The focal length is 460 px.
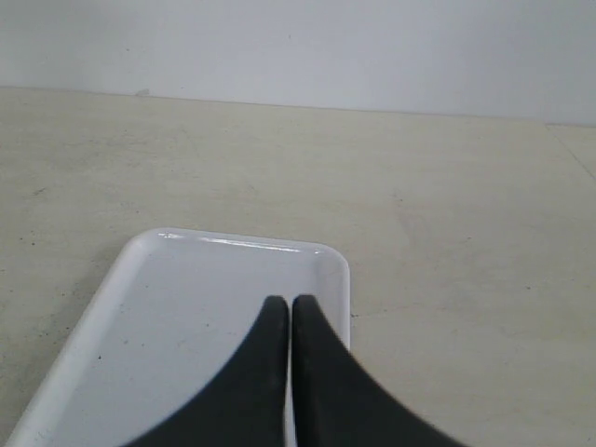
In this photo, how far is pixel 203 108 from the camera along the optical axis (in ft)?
2.139

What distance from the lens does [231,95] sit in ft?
2.189

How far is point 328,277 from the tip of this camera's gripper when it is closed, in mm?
272

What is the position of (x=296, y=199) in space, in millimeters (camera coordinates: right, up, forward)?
(0, 5, 484)

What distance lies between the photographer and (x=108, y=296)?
357 millimetres

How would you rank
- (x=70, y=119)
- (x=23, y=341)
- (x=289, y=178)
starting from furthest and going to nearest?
(x=70, y=119) > (x=289, y=178) > (x=23, y=341)

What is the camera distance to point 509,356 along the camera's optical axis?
1.113ft

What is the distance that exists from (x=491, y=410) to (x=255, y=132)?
0.416 m

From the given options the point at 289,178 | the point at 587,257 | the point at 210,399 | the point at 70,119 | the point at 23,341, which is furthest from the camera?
the point at 70,119

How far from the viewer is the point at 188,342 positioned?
1.094 ft

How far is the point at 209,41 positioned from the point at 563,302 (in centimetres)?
50.9

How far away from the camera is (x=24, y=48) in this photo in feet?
2.099

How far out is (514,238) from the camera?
1.476 feet

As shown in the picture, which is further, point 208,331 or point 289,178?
point 289,178

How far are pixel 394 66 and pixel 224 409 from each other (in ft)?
2.018

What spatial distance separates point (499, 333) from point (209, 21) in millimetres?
496

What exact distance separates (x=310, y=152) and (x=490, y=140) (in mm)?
248

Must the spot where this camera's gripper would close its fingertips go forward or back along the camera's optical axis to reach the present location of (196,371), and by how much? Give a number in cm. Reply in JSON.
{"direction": "forward", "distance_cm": 19.5}

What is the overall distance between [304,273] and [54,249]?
221 millimetres

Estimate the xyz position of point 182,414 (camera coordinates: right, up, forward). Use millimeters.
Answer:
(-16, -30, 67)

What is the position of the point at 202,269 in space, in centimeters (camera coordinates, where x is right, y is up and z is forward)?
(-8.0, -5.6, 39.3)

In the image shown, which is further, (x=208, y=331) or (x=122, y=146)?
(x=122, y=146)

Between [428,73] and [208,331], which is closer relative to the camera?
[208,331]

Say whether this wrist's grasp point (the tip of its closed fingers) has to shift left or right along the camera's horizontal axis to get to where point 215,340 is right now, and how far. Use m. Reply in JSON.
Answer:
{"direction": "left", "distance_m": 0.058}

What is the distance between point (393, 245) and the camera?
0.432 meters

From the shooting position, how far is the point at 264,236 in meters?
0.433

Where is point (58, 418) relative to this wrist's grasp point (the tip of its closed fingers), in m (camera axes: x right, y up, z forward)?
(-0.145, -0.100, 0.164)
